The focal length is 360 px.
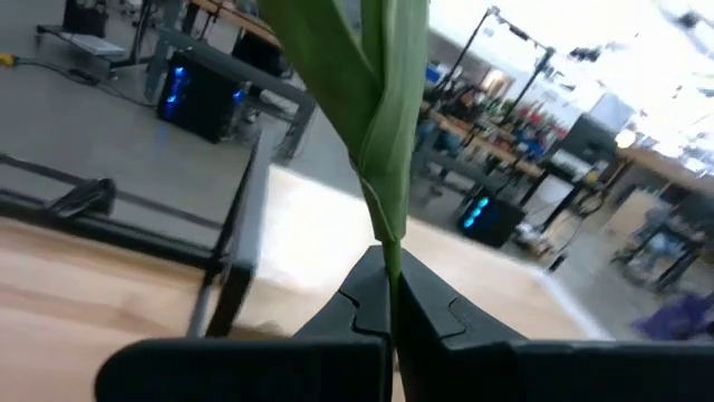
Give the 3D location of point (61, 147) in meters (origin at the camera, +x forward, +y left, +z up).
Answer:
(1.782, 1.483, 0.280)

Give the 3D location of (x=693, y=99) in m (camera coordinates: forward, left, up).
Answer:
(3.909, -3.649, 1.138)

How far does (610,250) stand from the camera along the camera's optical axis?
476.9 cm

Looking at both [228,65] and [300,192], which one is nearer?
[300,192]

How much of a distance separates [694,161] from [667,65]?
118.1 cm

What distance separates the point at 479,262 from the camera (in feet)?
1.298

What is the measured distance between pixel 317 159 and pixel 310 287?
10.399ft

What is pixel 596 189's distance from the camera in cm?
387.6

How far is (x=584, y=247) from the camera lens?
15.750ft

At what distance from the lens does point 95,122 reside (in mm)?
2104

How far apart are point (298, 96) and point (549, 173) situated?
276.0 centimetres

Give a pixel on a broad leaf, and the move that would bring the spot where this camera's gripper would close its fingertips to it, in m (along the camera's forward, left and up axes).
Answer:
[368, 102], offset (-0.029, 0.008, 0.042)

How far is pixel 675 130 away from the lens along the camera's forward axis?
4051mm

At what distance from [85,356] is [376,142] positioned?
1.015 ft

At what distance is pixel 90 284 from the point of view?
319mm

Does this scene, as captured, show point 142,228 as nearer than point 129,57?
Yes

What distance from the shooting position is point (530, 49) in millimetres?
3822

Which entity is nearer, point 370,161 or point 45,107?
point 370,161
